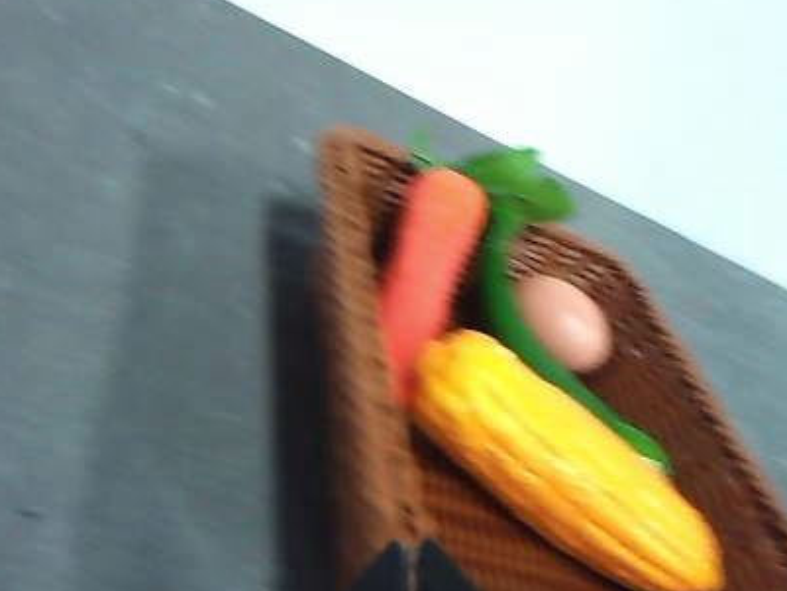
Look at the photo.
How long is the pale egg, as best you can tell?

5.8 cm

What distance is the pale egg from the camera at?

43.5 cm

If I'm looking through this camera, how far away is the long yellow-orange ridged corn cob?

31.4 cm

